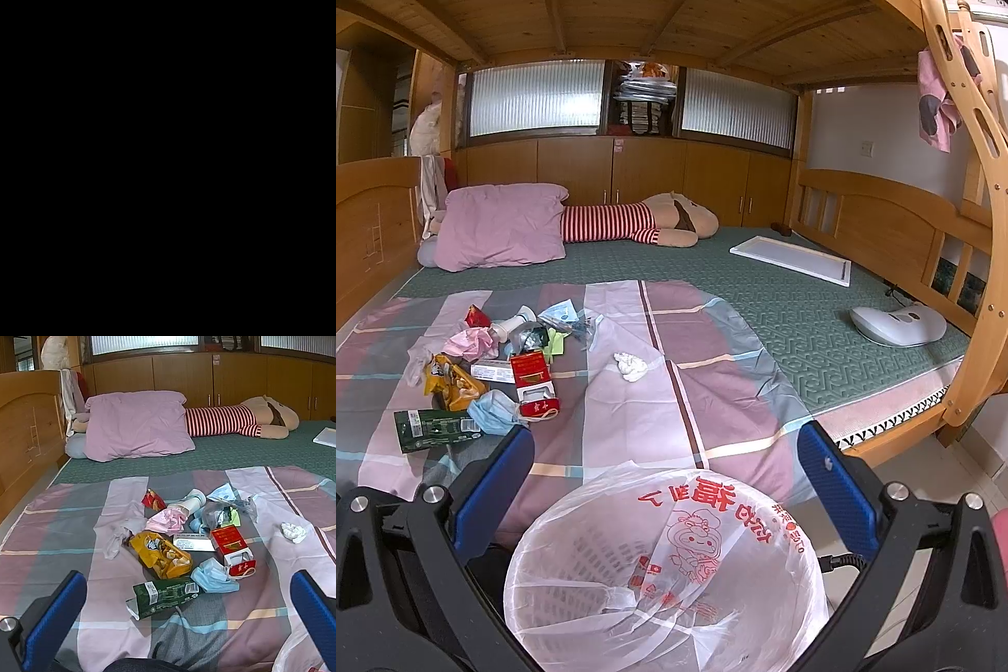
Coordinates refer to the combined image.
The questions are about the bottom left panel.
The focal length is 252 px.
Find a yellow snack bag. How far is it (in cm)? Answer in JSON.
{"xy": [161, 555], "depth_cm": 45.6}
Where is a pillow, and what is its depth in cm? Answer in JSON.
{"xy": [137, 428], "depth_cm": 108.2}
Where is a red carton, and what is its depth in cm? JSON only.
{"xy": [232, 544], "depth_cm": 48.4}
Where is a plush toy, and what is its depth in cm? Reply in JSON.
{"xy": [239, 422], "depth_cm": 127.6}
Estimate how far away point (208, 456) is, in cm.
103.6
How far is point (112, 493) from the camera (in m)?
0.786
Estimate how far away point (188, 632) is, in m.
0.355
